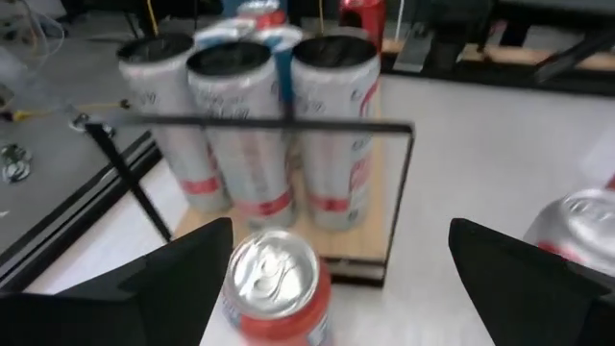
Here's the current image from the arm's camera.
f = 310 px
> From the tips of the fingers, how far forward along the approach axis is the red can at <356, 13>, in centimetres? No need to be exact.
approx. 38 cm
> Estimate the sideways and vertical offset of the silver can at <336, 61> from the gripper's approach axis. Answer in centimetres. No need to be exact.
1 cm right and 6 cm up
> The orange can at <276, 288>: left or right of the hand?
left
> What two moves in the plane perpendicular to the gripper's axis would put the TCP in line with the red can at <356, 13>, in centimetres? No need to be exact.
5 cm right and 12 cm up
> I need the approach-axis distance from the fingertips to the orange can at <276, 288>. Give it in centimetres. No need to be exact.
approx. 4 cm
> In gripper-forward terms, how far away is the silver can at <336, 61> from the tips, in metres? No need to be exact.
approx. 0.10 m
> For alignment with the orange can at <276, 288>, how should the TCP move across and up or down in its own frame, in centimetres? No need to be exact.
3 cm left and 6 cm down
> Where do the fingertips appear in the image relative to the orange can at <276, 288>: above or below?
above
